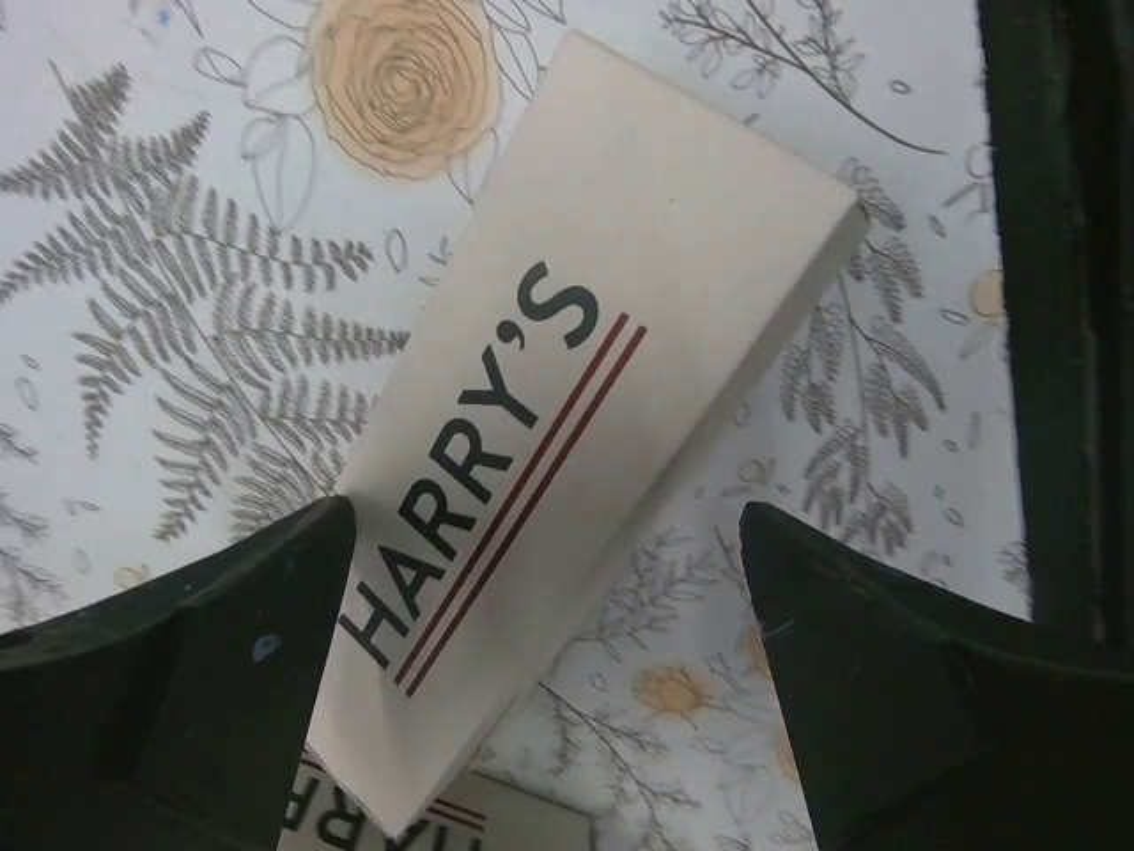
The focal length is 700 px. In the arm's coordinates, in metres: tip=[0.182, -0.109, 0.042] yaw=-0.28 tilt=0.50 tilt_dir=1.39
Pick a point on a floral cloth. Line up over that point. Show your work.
Floral cloth: pixel (238, 181)
Spot straight below the gripper: (546, 516)
Offset right in the picture ≈ -0.072 m
Offset up in the picture ≈ 0.067 m
Picture right, in the arm's axes = (cos(yaw), sin(yaw)) = (cos(-0.28), sin(-0.28)) = (0.961, -0.276)
Picture up, in the arm's axes = (-sin(yaw), cos(yaw)) = (0.276, 0.961)
Move = offset right × picture right + offset up × picture up = -0.072 × (0.961, -0.276) + 0.067 × (0.276, 0.961) = (-0.051, 0.084) m
Goal = tip + move = (0.182, -0.109) + (-0.051, 0.084) = (0.131, -0.025) m
Distance to move = √((-0.051)² + 0.084²) = 0.098 m
Lined up to begin with (within 0.02 m)? 0.098 ≥ 0.02, so no
